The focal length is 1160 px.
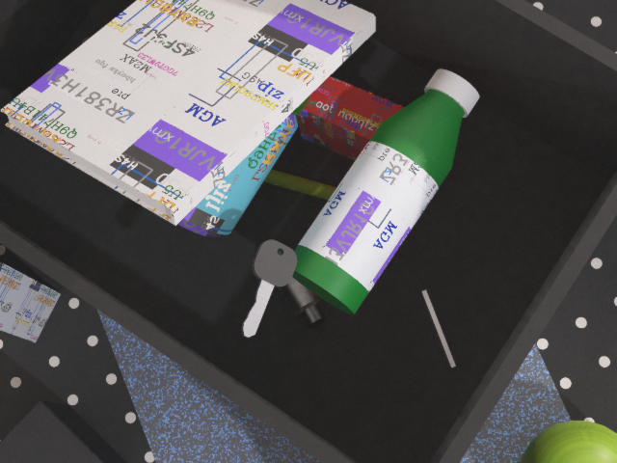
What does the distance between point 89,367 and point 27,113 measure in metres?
0.212

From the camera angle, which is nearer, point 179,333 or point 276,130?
point 276,130

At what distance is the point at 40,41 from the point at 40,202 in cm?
10.7

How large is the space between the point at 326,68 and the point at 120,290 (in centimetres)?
22.7

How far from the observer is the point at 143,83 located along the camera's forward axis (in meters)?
0.629

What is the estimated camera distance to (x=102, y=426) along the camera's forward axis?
29.71 inches

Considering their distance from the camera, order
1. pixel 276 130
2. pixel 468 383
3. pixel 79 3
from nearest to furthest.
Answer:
1. pixel 276 130
2. pixel 468 383
3. pixel 79 3

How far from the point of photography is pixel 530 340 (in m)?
0.578

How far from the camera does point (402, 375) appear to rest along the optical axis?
74.4cm

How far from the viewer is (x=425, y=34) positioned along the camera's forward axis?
724 mm

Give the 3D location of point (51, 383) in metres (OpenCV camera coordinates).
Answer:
(-0.169, 0.100, 0.763)

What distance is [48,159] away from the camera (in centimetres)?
79.0

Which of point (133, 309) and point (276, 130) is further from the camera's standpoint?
point (133, 309)

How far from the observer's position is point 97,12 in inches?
31.88

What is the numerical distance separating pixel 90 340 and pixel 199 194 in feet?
0.726

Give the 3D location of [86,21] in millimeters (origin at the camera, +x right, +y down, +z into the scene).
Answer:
(-155, -147, 809)

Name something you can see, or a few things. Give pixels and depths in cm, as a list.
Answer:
- key [270,277]: 63.7 cm
- bottle [384,194]: 64.7 cm

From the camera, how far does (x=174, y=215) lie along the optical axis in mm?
576
